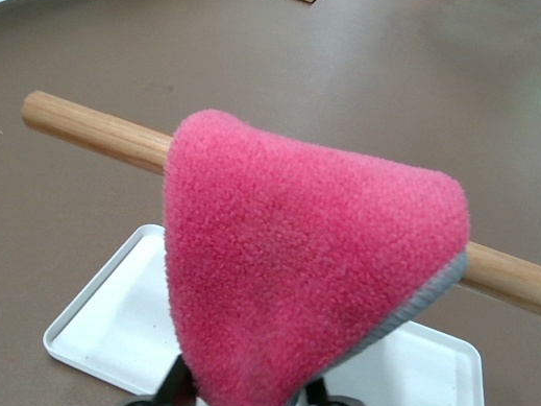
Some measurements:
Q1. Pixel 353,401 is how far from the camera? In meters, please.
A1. 0.119 meters, roughly.

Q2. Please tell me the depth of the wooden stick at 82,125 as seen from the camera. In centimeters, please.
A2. Estimated at 15.0 centimeters.

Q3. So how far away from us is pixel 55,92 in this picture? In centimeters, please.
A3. Close to 41.1 centimeters.

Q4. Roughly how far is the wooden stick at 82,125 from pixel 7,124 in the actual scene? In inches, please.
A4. Around 10.4 inches, point to point.

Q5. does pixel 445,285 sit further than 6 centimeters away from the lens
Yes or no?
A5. yes

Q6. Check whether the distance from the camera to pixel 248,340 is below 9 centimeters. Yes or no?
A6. no

